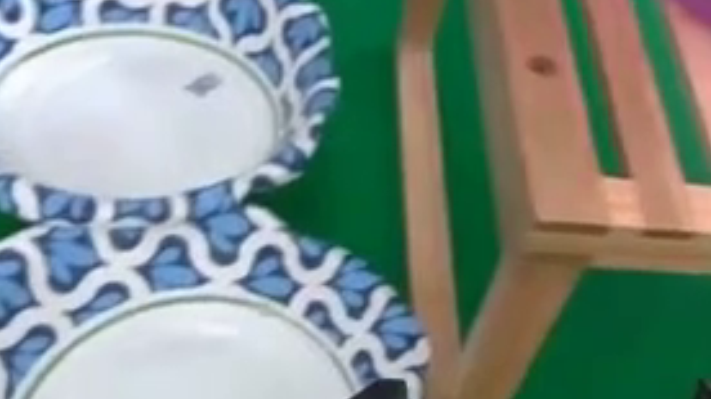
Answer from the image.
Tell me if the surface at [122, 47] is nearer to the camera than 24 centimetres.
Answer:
no
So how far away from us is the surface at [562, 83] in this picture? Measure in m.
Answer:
Approximately 0.244 metres.
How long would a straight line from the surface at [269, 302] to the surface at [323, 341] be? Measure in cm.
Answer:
Looks like 2.8 centimetres.
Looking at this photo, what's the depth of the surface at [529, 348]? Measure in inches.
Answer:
I'd estimate 10.1 inches.
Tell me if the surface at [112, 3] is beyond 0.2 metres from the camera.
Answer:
yes
